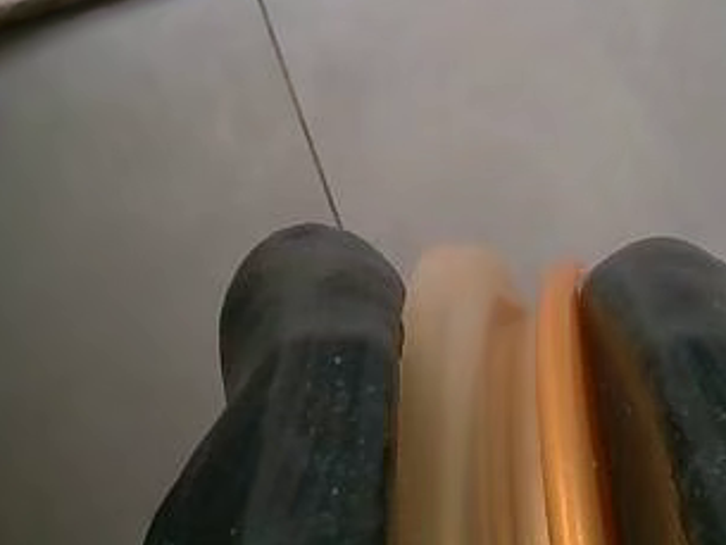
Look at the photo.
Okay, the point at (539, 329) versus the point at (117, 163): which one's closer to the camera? It's the point at (539, 329).
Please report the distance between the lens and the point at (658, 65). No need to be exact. 65 centimetres from the camera.
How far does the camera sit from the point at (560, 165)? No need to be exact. It's about 66 centimetres away.
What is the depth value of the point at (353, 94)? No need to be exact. 67 centimetres.
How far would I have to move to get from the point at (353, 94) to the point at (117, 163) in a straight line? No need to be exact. Estimated: 17 centimetres.
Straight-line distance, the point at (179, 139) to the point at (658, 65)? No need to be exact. Close to 34 centimetres.
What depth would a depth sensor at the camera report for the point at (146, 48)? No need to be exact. I'd estimate 68 centimetres.
